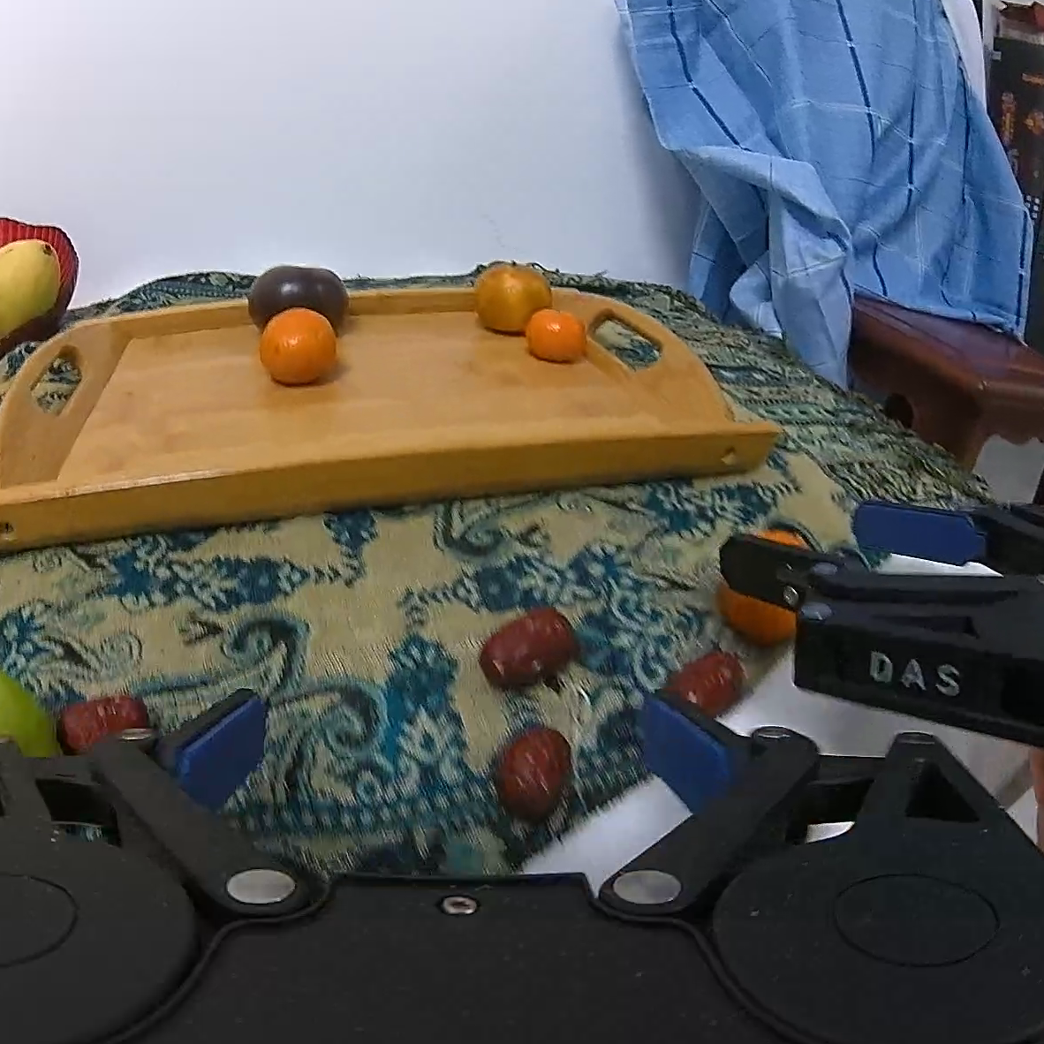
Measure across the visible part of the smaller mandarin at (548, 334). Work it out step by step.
Actual span ≈ 3.8 cm
Endpoints: (525, 330), (586, 343)
Apparent span = sqrt((586 - 525)^2 + (343 - 330)^2) = 62 px
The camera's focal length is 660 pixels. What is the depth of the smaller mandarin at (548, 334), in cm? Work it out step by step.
Depth = focal length * actual span / apparent span = 660 * 3.8 / 62 = 40.5 cm
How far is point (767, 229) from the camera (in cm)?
72.2
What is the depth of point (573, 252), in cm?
79.3
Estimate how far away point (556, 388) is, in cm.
36.1
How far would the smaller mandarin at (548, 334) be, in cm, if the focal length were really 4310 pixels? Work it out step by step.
Depth = focal length * actual span / apparent span = 4310 * 3.8 / 62 = 264.2 cm
